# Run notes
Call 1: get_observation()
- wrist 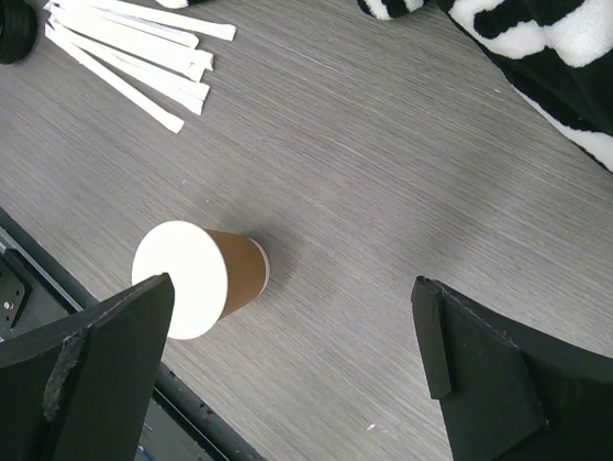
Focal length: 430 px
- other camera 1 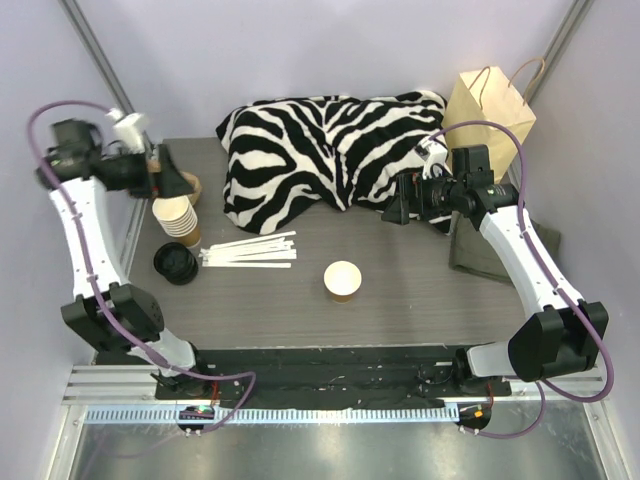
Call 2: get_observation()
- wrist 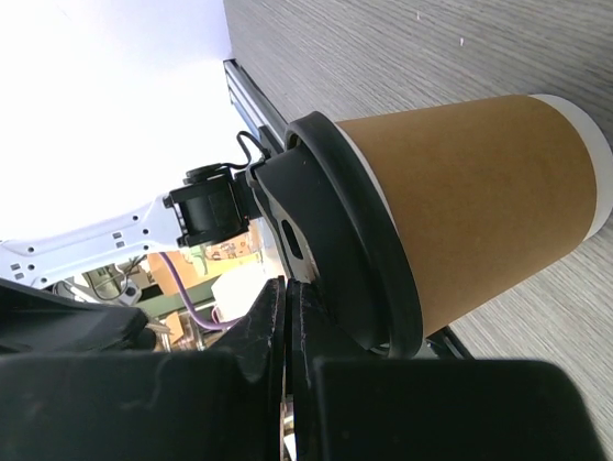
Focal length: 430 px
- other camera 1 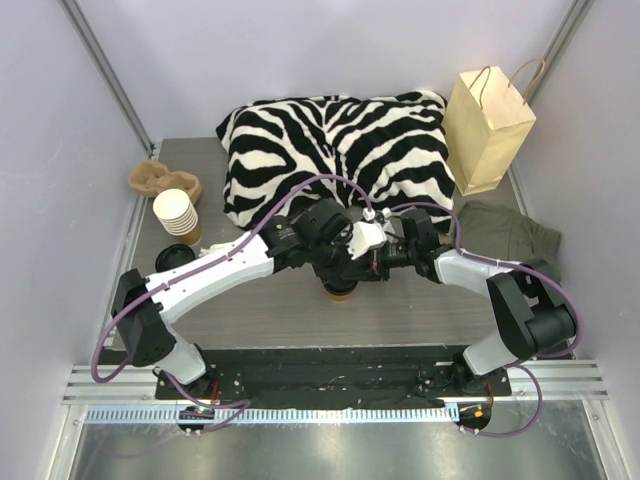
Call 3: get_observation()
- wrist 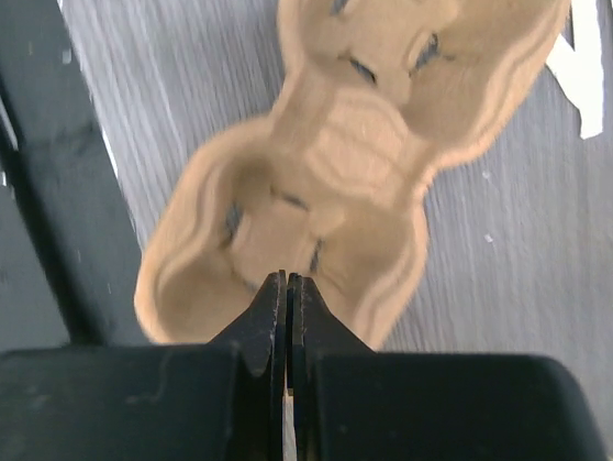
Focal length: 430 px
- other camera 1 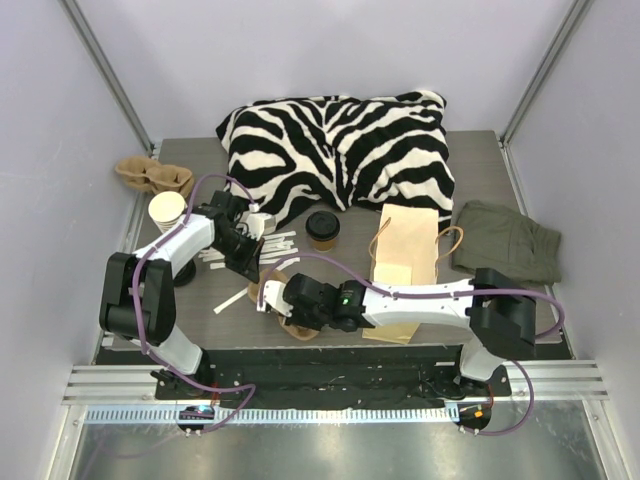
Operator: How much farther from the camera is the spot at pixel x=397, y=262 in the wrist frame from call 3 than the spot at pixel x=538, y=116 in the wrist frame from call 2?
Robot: 1.5 in.
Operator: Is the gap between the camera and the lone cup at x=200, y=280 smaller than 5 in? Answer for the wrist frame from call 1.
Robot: No.
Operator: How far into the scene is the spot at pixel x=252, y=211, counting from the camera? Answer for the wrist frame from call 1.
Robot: About 15.7 in.
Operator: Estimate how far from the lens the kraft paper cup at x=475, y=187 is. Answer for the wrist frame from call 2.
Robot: About 4.6 in.
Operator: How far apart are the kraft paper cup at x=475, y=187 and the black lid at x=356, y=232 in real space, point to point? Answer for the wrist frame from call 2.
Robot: About 1.4 in.
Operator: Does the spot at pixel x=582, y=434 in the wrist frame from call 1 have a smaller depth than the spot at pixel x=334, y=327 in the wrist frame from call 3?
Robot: Yes.
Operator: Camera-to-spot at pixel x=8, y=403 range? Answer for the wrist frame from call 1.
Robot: About 2.6 in.
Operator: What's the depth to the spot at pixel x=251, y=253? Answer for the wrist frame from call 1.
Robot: About 14.1 in.
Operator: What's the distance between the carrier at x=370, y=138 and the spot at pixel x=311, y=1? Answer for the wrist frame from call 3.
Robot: About 2.0 in.
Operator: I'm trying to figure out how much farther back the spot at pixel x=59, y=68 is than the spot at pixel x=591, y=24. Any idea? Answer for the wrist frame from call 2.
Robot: About 20.0 in.
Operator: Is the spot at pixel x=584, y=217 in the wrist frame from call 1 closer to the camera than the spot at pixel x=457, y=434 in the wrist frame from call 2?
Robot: No.
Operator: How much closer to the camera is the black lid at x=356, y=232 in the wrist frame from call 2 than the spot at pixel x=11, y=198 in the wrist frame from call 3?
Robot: 2.8 in.
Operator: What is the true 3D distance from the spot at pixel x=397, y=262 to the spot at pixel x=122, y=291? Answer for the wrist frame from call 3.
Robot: About 5.1 in.
